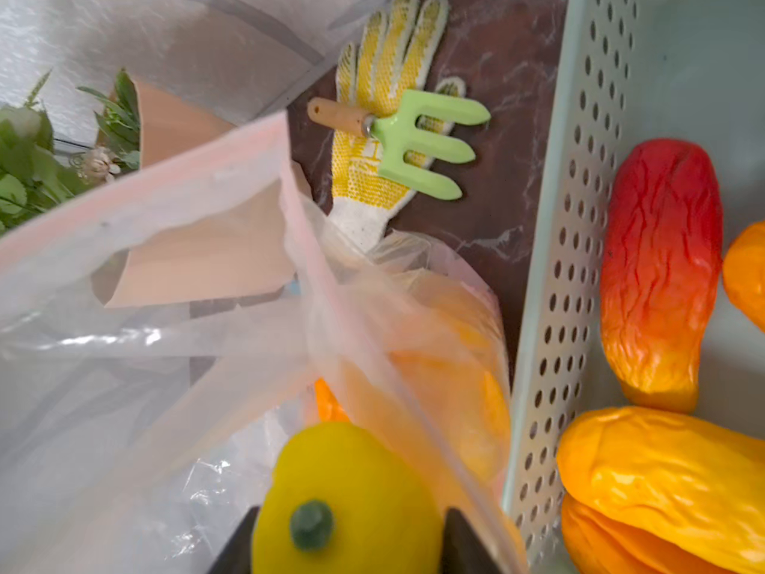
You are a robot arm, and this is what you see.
If this photo were cut into a left photo and a right photo, which one, right or left, would the long orange mango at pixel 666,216 mostly fit into?
right

Which way should a virtual pan shift the view, left or right, so that the long orange mango drifts toward the centre?
right

To get rid of the part of the basket at pixel 722,50 with a single half-width crop, which side should I cut away, right or left?
right

